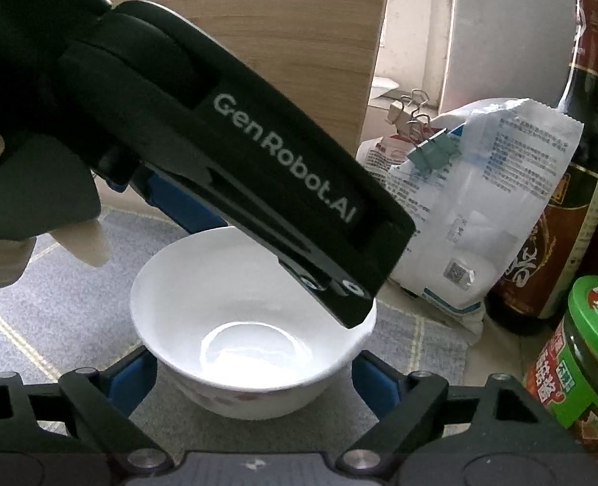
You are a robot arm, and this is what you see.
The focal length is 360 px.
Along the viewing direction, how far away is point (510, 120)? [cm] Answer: approx. 18.2 cm
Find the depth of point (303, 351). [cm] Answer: approx. 18.7 cm
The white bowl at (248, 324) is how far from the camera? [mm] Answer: approx. 199 mm
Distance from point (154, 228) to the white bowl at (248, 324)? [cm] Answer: approx. 14.3 cm
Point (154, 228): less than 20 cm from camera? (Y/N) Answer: N
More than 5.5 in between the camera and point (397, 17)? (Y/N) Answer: Y
